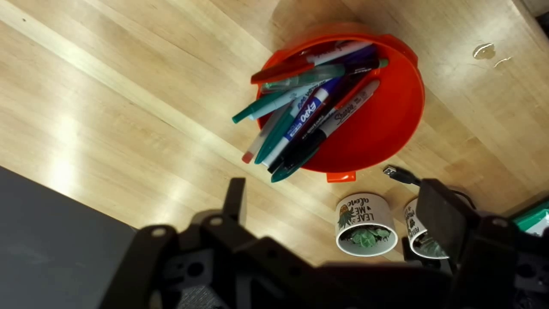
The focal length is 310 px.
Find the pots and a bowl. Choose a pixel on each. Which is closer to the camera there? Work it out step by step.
Pots: pixel (364, 206), depth ≈ 42.2 cm
Bowl: pixel (390, 120), depth ≈ 31.0 cm
Compare the depths: 31.0 < 42.2
Closer to the camera: bowl
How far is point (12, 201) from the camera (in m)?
1.255
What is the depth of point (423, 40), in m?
0.296
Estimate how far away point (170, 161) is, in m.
0.434
